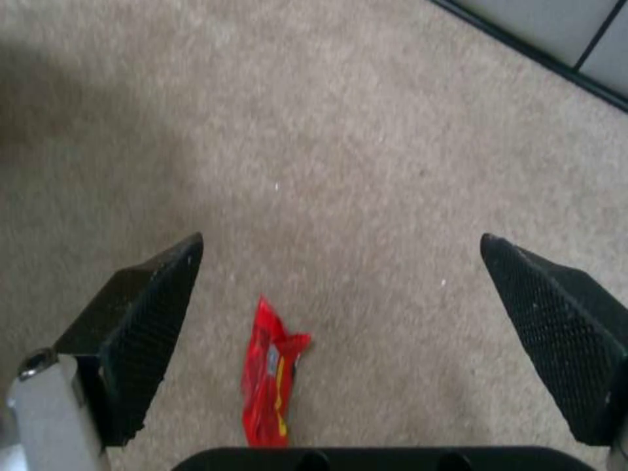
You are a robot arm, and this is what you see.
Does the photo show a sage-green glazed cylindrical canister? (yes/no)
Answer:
no
What's the distance between pixel (294, 379) and pixel (339, 406)? Use mm. Digits only.
Answer:
32
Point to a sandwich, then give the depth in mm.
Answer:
no sandwich in view
